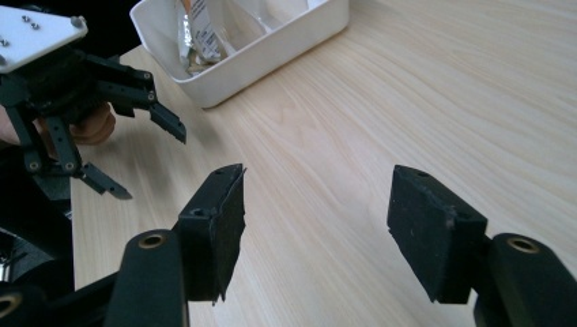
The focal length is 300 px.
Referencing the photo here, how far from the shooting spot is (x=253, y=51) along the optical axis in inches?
12.31

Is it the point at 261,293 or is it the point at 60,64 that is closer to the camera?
the point at 261,293

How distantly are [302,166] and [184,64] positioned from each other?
18.5cm

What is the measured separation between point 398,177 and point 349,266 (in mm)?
127

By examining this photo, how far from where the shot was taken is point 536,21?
283 millimetres

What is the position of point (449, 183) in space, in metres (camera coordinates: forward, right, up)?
(0.217, 0.120, -0.014)

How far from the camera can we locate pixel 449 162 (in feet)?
0.741

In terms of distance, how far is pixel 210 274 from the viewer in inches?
2.86

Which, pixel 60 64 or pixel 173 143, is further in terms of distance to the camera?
pixel 173 143

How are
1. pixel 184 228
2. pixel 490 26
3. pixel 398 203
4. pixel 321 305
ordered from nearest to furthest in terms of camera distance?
pixel 184 228 < pixel 398 203 < pixel 321 305 < pixel 490 26

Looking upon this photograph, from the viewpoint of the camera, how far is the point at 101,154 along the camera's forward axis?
0.358 metres

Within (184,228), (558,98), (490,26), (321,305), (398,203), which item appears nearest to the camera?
(184,228)

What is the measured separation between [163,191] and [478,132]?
286 mm

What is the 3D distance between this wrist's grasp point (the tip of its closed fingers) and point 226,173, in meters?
0.034

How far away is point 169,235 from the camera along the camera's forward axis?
68 millimetres

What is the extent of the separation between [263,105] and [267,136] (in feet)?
0.156

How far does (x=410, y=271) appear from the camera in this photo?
192 mm

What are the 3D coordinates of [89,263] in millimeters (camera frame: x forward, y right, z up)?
(269, -182, -91)

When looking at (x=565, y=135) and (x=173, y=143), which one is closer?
(x=565, y=135)

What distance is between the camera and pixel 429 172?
226 millimetres

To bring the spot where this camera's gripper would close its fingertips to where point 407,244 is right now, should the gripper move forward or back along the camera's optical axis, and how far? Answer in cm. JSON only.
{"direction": "back", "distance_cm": 2.3}

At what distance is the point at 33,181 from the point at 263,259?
0.431 metres

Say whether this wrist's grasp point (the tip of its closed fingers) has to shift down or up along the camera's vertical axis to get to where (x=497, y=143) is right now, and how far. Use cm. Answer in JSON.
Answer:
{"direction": "up", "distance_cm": 2.4}

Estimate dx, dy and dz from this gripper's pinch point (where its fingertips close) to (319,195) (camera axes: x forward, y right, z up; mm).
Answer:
(130, 17, -17)

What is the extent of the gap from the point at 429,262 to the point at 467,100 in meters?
0.227

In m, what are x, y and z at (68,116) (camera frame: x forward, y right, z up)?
(0.245, -0.183, 0.040)

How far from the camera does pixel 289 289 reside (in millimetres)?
207
